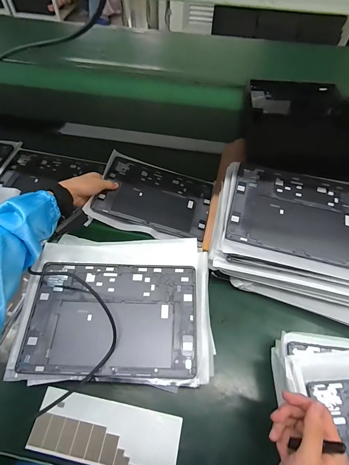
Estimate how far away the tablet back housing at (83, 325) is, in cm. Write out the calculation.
Edge pixels: (28, 319), (195, 325)
Actual span ~ 26.1 cm
Apparent span = sqrt((195 - 28)**2 + (325 - 319)**2) = 167 px
Focal length ~ 270 px
Depth = focal length * actual span / apparent span = 270 * 26.1 / 167 = 42.2 cm
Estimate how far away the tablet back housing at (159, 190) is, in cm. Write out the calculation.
Edge pixels: (103, 176), (208, 212)
Actual span ~ 25.6 cm
Apparent span = sqrt((208 - 103)**2 + (212 - 176)**2) = 111 px
Depth = focal length * actual span / apparent span = 270 * 25.6 / 111 = 62.3 cm
